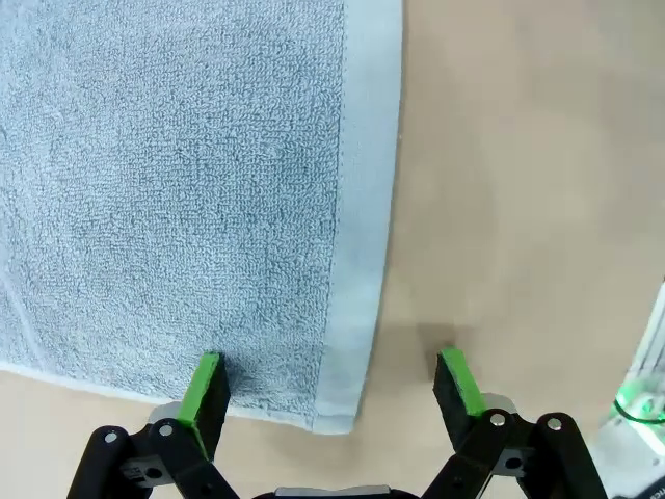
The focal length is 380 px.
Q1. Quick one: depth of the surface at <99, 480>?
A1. ~70 millimetres

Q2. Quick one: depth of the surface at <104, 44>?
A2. ~101 millimetres

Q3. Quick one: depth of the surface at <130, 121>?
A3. ~111 millimetres

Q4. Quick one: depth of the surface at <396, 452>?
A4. ~163 millimetres

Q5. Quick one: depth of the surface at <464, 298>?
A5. ~133 millimetres

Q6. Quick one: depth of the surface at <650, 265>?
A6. ~128 millimetres

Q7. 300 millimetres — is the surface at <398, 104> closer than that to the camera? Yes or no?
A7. yes

